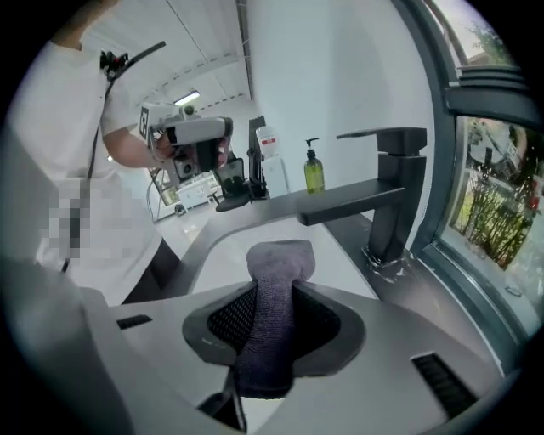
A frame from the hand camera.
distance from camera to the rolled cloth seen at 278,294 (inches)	3.6
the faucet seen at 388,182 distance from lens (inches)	4.2
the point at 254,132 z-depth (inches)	87.0
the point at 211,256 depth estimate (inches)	12.0
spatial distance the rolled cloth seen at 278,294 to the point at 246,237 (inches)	10.2
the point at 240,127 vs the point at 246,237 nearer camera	point at 246,237
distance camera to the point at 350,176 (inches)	16.7
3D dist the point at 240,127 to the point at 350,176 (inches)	147.8
